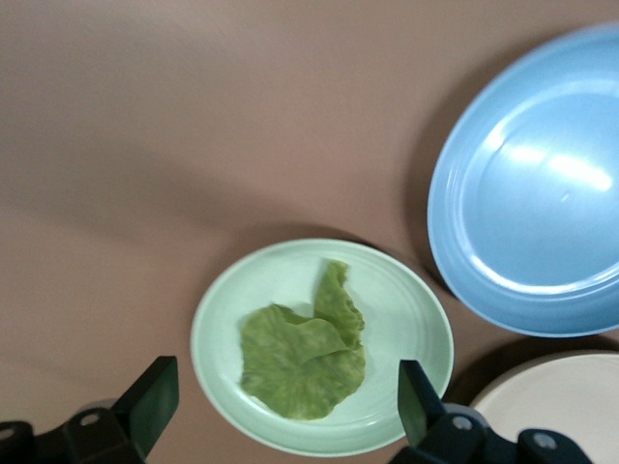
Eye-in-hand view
Query: How far ahead along the tool axis is the lettuce at 305,356 from the TCP?
Result: 4.8 inches
Query: what's the in-plane offset to the beige-pink plate at 556,396 from the tool tip's line
Result: Right 8.4 inches, then down 3.3 inches
Query: Is the arm lined up on the mint green plate at 406,300, give or take 1.9 inches?
Result: No
Query: How far across, left or right, is the blue plate at 542,193 from the jaws?
Result: Right 6.5 inches
Query: How far off is the mint green plate at 406,300 from whoever took this picture?
Result: 10.8 inches
Query: How much further along its pointing direction must the tool tip go to reach the level of the beige-pink plate at 556,396?
Result: 5.5 inches
Query: Quick one: in the hand's frame, is the blue plate at 542,193 up or down from the tool line, and how far?
Result: Up 3.3 inches
